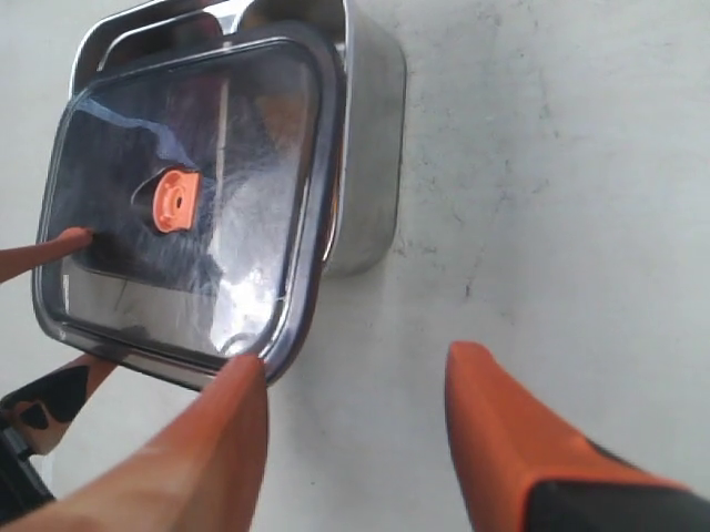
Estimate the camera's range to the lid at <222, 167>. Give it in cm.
Somewhere near 23.2 cm.

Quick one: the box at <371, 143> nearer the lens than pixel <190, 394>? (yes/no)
Yes.

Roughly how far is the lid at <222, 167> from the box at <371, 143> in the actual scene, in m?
approx 0.067 m

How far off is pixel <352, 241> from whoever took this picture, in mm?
The camera is 250 mm from pixel <352, 241>.

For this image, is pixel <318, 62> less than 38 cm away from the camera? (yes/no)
Yes.

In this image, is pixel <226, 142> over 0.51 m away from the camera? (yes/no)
No.

